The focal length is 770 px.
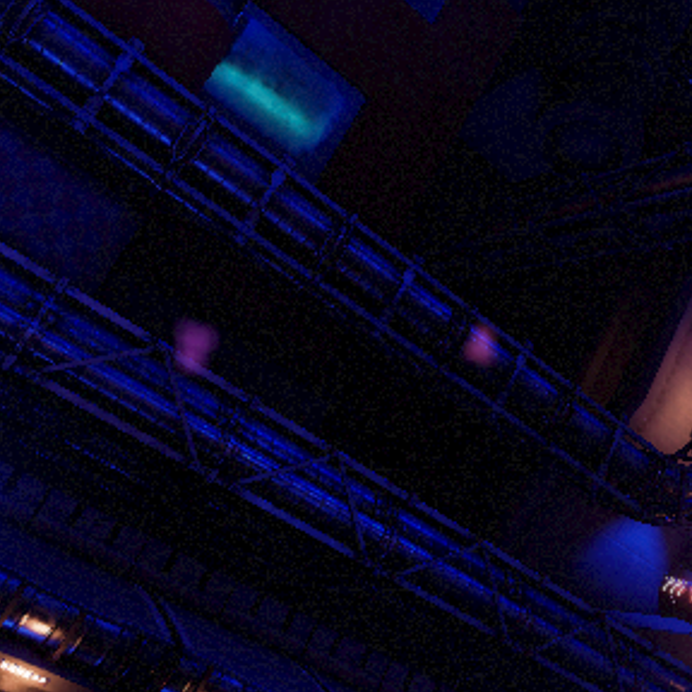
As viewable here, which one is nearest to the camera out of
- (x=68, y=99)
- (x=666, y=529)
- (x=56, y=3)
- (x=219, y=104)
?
(x=68, y=99)

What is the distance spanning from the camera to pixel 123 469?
63.9 ft

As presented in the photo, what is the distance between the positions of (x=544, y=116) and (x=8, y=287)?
31607 millimetres

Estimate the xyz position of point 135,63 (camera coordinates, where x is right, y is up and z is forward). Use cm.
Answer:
(-610, 822, 2247)

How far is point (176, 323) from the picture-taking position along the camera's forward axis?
29970 mm

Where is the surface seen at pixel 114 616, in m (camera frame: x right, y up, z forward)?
(-4.16, -4.86, 13.90)

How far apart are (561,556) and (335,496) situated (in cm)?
1903

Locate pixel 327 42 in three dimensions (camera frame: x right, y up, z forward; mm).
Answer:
(-765, 13265, 33544)

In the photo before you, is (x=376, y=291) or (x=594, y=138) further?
(x=594, y=138)

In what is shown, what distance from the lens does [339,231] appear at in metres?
22.9

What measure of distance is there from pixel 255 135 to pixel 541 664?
2281 cm

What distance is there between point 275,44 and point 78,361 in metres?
21.2

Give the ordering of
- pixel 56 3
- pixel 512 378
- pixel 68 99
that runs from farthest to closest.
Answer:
pixel 512 378
pixel 56 3
pixel 68 99

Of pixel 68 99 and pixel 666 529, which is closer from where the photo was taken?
pixel 68 99

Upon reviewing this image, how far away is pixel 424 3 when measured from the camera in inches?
1415

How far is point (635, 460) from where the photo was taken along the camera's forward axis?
91.4 ft

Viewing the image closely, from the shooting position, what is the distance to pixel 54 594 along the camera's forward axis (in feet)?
43.7

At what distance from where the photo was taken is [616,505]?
93.5ft

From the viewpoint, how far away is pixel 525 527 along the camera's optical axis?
112 feet

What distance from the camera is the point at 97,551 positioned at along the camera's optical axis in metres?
18.0

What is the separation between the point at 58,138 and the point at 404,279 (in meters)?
10.7

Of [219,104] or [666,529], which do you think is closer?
[219,104]

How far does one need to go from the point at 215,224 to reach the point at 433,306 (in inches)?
287
